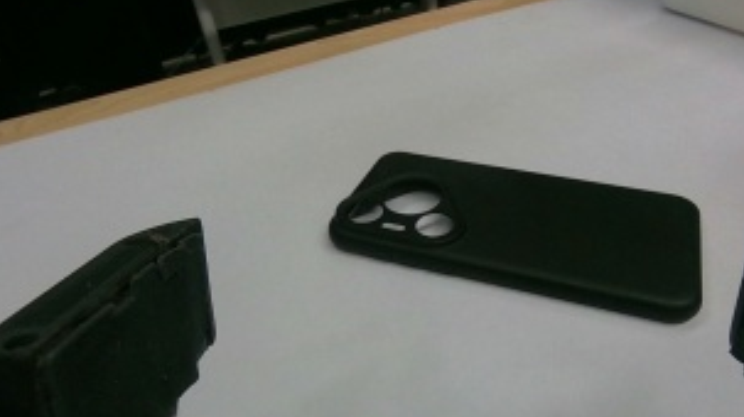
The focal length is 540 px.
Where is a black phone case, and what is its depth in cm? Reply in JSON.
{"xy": [575, 241], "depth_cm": 23.5}
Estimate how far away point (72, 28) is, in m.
1.548
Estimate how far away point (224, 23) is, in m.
1.620
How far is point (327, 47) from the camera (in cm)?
50.0
